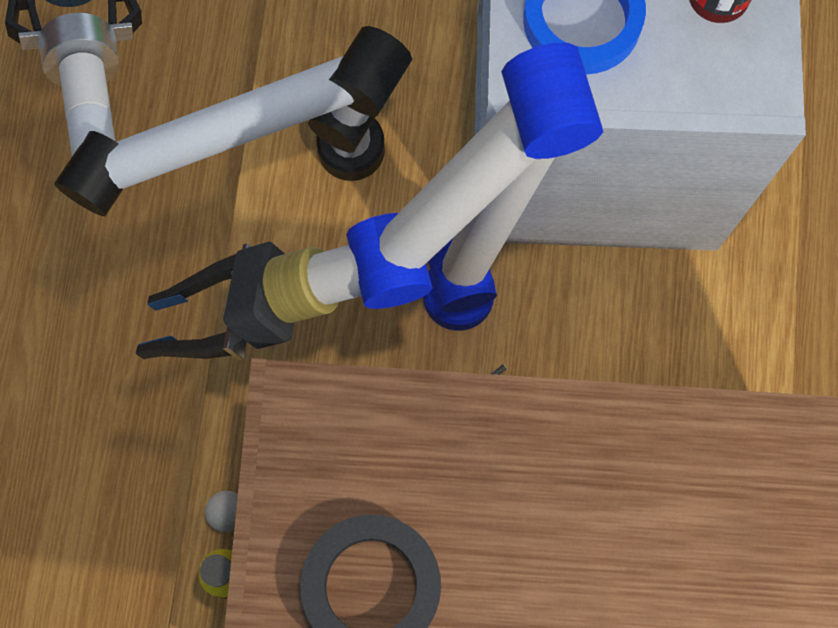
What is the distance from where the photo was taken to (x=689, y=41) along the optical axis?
114.6cm

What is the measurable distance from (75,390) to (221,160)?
1.522 ft

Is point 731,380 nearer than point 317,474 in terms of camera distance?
No

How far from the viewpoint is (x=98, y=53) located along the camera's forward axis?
4.397ft

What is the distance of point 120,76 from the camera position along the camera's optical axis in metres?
2.29

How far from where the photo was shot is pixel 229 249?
145.1cm

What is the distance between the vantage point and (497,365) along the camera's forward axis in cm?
141.9

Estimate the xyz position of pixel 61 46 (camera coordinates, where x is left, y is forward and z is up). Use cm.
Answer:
(36.3, 131.9, 27.2)

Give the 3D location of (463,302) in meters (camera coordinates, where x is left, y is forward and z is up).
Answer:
(-0.046, 1.331, 0.012)

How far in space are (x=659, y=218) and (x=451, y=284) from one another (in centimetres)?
23.1

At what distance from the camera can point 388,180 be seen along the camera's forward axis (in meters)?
1.47

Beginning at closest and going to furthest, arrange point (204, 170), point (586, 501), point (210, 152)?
1. point (586, 501)
2. point (210, 152)
3. point (204, 170)

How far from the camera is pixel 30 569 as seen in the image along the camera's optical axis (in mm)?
2077

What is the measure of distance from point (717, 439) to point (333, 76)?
0.48m

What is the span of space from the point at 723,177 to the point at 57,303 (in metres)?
1.32

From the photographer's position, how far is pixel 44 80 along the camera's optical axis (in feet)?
7.50

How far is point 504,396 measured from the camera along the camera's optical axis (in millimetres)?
1129

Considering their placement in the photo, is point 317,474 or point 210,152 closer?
point 317,474

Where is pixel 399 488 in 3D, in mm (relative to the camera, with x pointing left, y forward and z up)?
(17, 1109, -149)

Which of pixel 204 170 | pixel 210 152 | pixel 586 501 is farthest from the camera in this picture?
pixel 204 170

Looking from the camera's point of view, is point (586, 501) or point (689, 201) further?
point (689, 201)

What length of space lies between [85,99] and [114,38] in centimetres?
9.7

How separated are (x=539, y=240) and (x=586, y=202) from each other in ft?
0.44
